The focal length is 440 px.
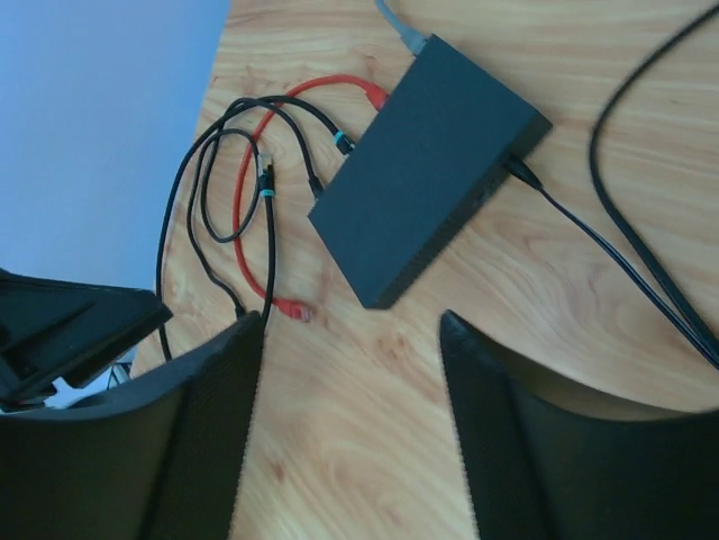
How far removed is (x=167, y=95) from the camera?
1.848 feet

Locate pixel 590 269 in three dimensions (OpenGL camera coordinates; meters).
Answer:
(0.121, -0.001, -0.222)

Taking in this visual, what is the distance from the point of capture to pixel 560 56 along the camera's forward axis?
0.244 meters

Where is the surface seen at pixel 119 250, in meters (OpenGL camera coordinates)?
(-0.324, 0.024, -0.596)

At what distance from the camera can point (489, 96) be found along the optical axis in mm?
246

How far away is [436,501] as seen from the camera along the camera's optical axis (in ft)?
0.885

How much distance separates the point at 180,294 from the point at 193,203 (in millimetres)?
116

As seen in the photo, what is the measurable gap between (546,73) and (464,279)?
0.128m

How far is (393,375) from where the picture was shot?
303 mm

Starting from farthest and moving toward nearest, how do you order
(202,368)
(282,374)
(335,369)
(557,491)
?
(282,374)
(335,369)
(202,368)
(557,491)

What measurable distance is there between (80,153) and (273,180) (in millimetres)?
281

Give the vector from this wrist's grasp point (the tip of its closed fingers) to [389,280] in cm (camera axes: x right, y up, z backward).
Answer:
(2.4, 1.2, -13.4)

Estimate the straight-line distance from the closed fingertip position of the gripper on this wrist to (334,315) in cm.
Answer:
20.3

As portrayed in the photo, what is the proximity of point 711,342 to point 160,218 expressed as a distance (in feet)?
2.015

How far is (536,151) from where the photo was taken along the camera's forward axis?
248 millimetres

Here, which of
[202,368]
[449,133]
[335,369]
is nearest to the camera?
[202,368]

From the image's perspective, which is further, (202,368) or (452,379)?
(452,379)

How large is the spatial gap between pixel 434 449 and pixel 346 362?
93 mm

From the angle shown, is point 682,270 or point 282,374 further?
point 282,374

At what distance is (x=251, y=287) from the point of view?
16.92 inches

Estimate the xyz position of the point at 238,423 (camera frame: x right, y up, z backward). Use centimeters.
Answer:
(-3.2, -4.3, -11.9)

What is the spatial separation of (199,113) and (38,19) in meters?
0.191

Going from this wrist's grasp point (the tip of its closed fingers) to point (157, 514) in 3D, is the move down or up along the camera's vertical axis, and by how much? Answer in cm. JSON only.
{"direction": "down", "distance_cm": 2.1}

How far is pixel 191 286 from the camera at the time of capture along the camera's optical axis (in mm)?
527

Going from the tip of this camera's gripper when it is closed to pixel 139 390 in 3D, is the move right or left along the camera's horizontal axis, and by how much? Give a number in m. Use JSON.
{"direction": "left", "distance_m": 0.040}

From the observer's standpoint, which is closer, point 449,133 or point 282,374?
point 449,133

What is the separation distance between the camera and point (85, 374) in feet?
0.925
